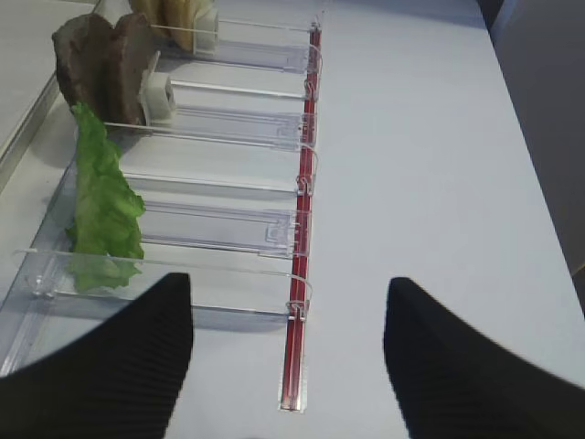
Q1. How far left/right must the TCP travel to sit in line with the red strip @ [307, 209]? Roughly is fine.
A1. Right: 1 centimetre.

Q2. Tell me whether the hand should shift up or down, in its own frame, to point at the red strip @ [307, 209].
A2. Go down.

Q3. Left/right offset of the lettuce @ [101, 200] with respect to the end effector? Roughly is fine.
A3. Left: 11 centimetres.

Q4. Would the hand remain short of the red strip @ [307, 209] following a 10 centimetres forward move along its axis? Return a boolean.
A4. True

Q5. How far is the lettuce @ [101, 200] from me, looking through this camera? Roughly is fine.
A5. Approximately 26 centimetres.

